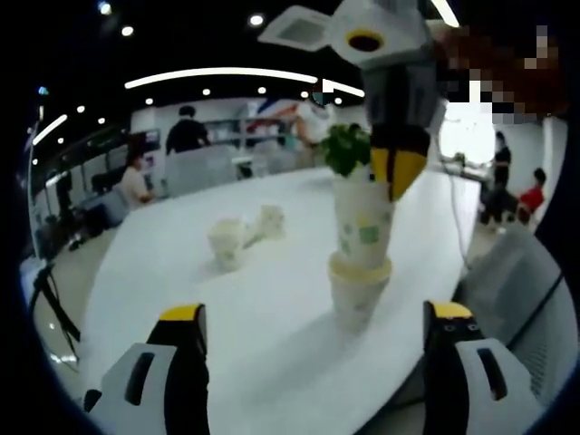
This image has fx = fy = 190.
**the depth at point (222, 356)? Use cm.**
17.9 cm.

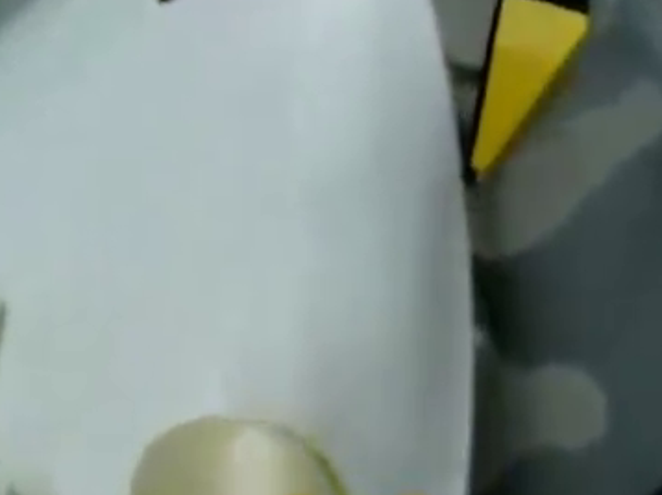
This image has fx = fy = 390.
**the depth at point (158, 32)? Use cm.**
30.1 cm.

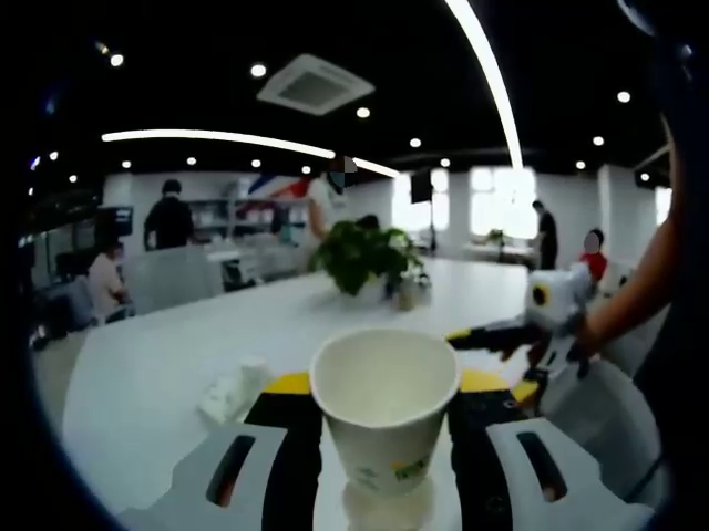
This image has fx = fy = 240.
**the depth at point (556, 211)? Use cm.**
380.9 cm.

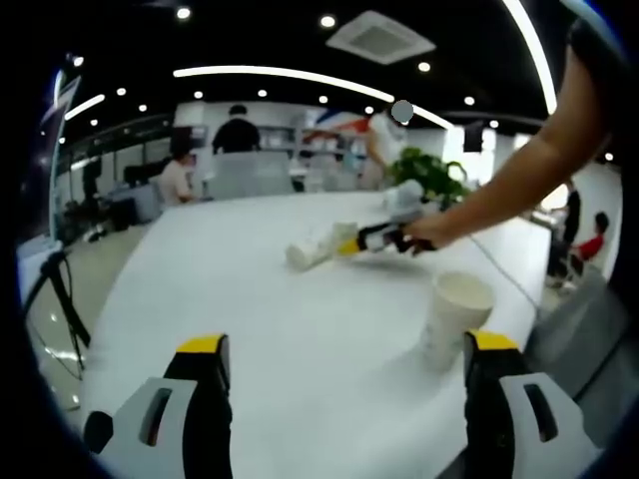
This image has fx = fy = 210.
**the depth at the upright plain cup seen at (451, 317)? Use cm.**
16.8 cm.

